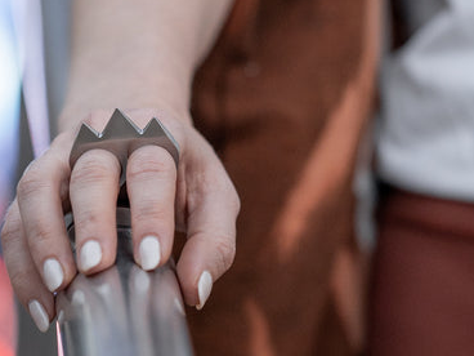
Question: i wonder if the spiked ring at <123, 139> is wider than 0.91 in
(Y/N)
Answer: Y

